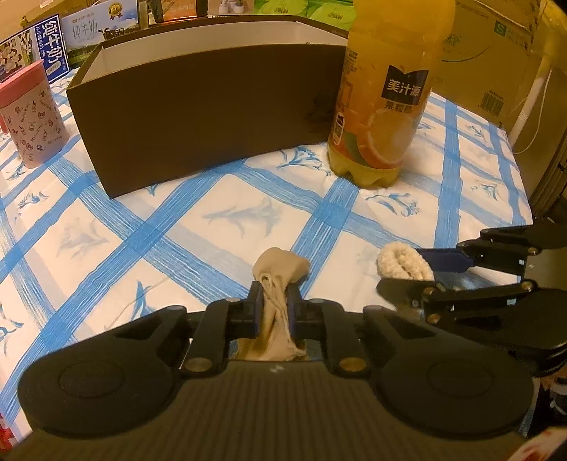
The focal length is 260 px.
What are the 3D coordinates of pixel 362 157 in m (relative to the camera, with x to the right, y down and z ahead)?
(0.081, -0.063, 0.236)

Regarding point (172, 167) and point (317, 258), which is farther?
point (172, 167)

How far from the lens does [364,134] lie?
219mm

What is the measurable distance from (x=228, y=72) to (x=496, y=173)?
1.346 ft

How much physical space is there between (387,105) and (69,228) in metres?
0.30

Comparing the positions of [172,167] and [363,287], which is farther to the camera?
[172,167]

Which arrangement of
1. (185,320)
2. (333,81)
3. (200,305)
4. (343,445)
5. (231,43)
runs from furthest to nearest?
(231,43) > (333,81) > (200,305) > (185,320) > (343,445)

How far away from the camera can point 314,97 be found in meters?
0.24

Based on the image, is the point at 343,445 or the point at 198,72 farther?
the point at 198,72

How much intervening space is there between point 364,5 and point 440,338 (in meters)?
0.22

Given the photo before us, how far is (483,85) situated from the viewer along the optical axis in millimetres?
398

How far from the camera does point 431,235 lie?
22.1cm

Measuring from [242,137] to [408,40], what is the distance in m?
0.17

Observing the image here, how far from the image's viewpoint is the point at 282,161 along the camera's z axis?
0.27 meters

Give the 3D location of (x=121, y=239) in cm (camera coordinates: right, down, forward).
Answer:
(-12.9, 1.3, 19.3)

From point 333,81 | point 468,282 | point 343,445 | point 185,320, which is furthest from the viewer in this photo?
point 333,81

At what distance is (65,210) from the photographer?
20.6cm

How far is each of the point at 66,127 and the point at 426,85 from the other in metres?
0.49

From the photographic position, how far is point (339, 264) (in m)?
0.20

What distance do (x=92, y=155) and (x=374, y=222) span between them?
0.25 m

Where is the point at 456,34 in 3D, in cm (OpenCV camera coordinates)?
(38.9, -40.9, 35.4)

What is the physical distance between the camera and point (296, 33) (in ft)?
1.28

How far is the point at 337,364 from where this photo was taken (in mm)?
60
